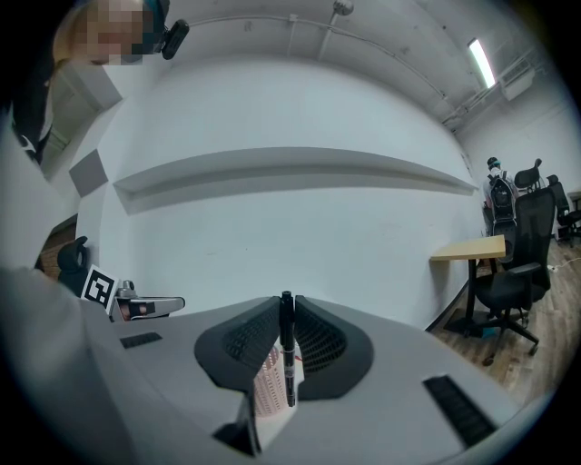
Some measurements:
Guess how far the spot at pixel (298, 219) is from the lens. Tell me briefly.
The spot at pixel (298, 219) has a depth from the camera of 732 mm.

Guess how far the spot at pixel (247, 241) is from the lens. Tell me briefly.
The spot at pixel (247, 241) has a depth from the camera of 662 mm.

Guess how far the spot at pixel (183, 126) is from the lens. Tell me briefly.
The spot at pixel (183, 126) has a depth from the camera of 555 mm.

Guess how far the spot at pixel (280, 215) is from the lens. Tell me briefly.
The spot at pixel (280, 215) has a depth from the camera of 718 mm.

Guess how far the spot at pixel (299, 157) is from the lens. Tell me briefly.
The spot at pixel (299, 157) has a depth from the camera of 716 mm.

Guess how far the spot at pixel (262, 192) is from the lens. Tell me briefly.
The spot at pixel (262, 192) has a depth from the camera of 727 mm.

